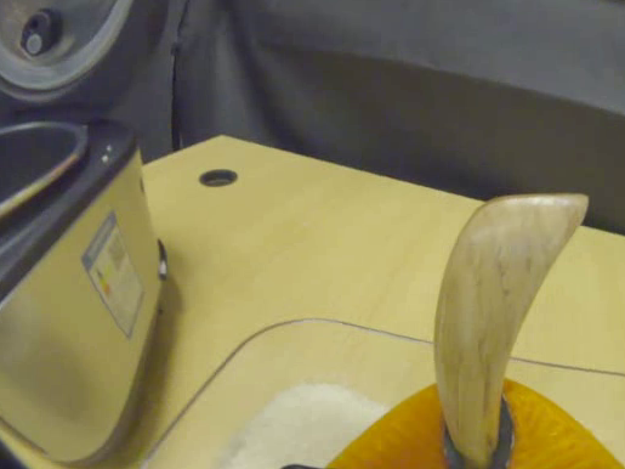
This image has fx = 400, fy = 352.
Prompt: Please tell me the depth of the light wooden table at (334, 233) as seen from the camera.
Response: 45.5 centimetres

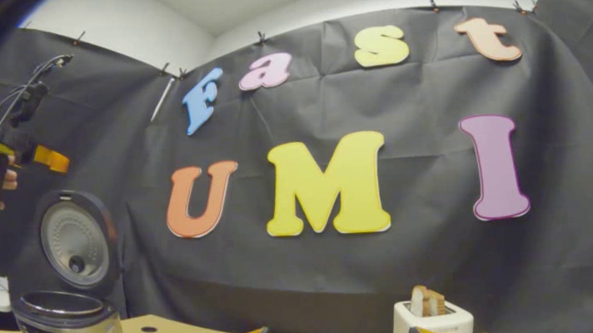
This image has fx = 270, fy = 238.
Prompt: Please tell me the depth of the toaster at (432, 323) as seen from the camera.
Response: 35.7 centimetres

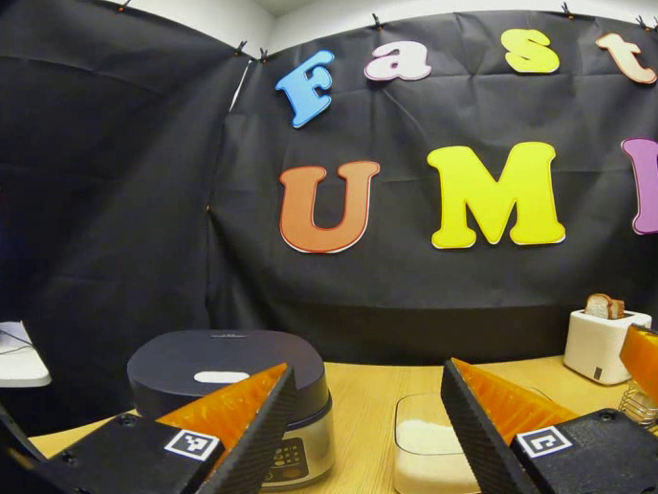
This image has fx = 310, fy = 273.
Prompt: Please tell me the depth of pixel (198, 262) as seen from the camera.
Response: 94.1 centimetres

